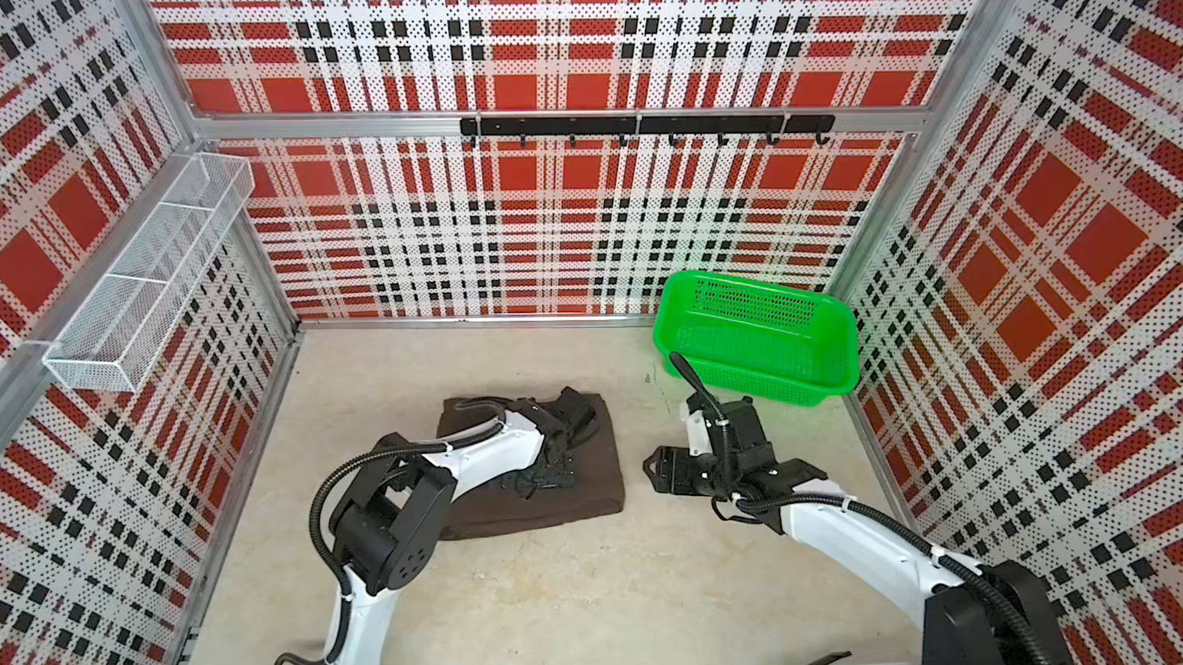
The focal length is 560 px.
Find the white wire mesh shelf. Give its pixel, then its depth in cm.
(114, 340), 70.2 cm
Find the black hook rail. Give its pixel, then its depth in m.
(571, 126), 0.908 m
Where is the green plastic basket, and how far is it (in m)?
(782, 341), 1.195 m
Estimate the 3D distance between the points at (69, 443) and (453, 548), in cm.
53.6
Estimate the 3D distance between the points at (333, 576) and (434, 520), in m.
0.114
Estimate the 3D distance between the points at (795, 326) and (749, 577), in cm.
56.8
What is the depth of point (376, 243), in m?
1.148
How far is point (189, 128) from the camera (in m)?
0.910
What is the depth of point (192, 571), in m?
0.935
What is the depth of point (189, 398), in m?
0.937
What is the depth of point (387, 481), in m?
0.572
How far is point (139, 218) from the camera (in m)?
0.789
